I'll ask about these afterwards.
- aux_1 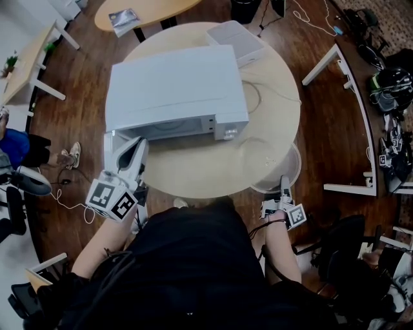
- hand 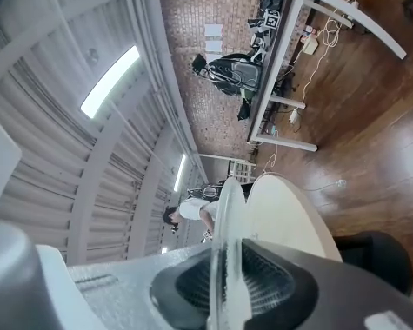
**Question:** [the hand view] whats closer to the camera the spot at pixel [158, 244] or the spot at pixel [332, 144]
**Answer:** spot at pixel [332, 144]

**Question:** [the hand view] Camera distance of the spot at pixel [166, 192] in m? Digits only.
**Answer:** 4.12

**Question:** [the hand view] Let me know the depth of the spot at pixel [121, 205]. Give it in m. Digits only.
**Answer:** 2.33

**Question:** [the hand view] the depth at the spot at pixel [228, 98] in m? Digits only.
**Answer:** 2.65

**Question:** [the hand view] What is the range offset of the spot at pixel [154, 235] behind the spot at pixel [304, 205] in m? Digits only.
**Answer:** 3.30

